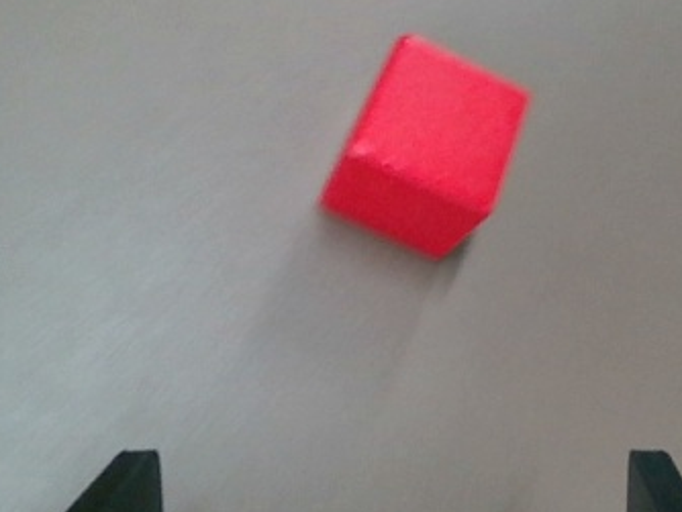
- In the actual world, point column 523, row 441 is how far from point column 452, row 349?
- They're about 3.9 cm apart.
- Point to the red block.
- column 425, row 147
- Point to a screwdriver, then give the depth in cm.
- The camera can't see the screwdriver from here.
